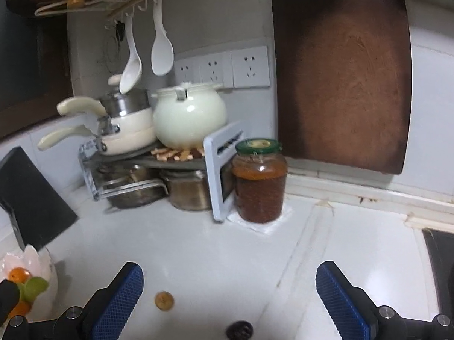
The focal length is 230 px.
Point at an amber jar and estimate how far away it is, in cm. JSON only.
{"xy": [260, 168], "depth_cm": 38.1}
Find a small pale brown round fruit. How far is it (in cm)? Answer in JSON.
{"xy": [164, 300], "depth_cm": 26.9}
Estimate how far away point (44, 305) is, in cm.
21.7
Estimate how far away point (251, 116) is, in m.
0.498
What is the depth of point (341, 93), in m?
0.357
